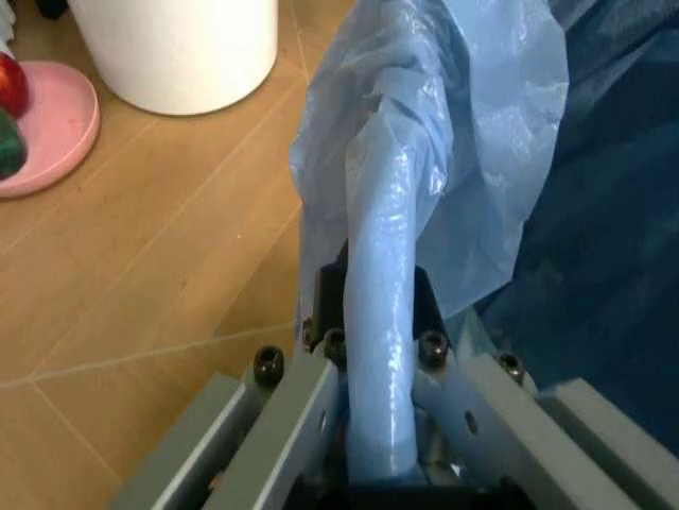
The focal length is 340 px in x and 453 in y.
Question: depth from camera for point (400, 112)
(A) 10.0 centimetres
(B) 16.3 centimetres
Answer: (A) 10.0 centimetres

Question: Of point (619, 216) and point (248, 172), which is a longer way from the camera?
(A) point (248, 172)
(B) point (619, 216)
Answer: (A) point (248, 172)

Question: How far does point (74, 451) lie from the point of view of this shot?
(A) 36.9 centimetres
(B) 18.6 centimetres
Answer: (A) 36.9 centimetres

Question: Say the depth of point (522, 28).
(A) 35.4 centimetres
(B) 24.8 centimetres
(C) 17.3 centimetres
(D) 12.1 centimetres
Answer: (D) 12.1 centimetres

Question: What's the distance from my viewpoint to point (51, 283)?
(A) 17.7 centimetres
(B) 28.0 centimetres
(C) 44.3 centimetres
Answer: (C) 44.3 centimetres

